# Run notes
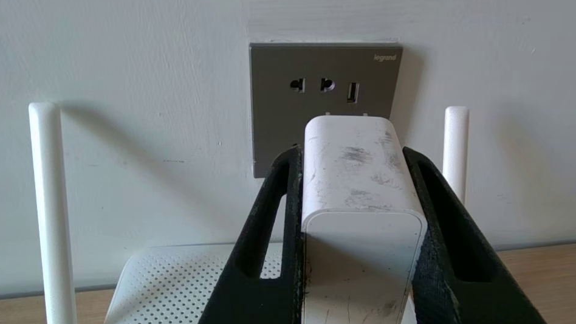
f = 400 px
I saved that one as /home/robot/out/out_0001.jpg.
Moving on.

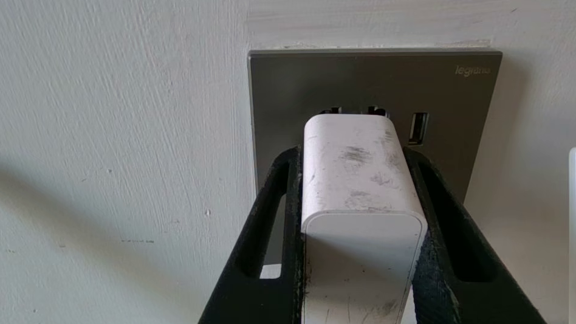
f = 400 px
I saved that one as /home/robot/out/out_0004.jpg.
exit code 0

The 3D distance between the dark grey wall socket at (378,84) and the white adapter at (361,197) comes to 2.1 in.
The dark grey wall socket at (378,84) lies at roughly 5.2 in from the camera.
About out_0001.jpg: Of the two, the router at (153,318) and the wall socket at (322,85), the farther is the router.
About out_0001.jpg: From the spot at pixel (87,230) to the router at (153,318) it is 3.2 in.
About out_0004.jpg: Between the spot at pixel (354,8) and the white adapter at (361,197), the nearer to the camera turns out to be the white adapter at (361,197).
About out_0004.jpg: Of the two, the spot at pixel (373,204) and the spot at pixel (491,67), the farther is the spot at pixel (491,67).
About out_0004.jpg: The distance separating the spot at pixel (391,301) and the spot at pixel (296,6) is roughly 3.7 in.
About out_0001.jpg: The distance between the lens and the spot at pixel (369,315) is 4.4 in.
